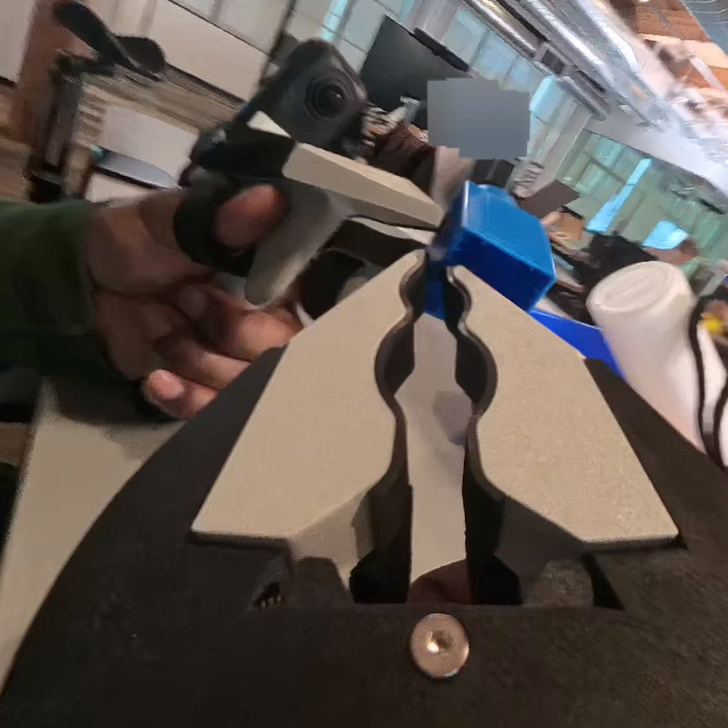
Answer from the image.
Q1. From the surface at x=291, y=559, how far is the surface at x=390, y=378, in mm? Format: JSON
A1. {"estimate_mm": 43}

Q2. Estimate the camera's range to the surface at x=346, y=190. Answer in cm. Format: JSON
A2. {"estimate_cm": 15.7}

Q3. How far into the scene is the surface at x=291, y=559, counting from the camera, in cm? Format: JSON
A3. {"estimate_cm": 6.8}

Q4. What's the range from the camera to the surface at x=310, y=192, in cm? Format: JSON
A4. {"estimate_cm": 16.8}

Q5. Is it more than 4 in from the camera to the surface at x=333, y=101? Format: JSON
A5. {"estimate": true}

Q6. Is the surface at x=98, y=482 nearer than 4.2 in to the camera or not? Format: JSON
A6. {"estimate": false}

